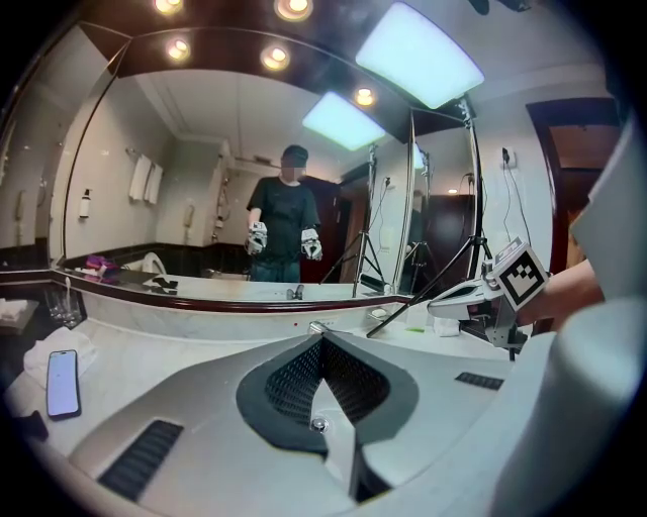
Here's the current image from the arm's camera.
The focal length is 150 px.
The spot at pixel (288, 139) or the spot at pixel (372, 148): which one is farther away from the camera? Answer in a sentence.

Checking the spot at pixel (288, 139) against the spot at pixel (372, 148), the farther from the camera turns out to be the spot at pixel (288, 139).

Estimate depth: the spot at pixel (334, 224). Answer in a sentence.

Along the camera's viewing axis, the spot at pixel (334, 224) is 220.6 centimeters out.

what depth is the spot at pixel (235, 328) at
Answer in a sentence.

Judging by eye, the spot at pixel (235, 328) is 37.9 centimeters from the camera.

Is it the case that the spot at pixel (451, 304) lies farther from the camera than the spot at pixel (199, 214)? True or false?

false

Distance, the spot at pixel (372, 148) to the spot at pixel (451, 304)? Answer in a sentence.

Going straight from the spot at pixel (372, 148) to the spot at pixel (451, 304) covers 101.1 centimeters.

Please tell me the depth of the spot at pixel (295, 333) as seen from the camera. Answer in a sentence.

The spot at pixel (295, 333) lies at roughly 46.1 centimeters from the camera.

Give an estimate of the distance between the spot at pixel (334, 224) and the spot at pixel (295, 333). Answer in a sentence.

A straight line from the spot at pixel (334, 224) to the spot at pixel (295, 333) would be 190.9 centimeters long.

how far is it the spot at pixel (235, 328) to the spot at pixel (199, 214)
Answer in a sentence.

A string stretched from the spot at pixel (235, 328) to the spot at pixel (199, 214) would measure 156.5 centimeters.

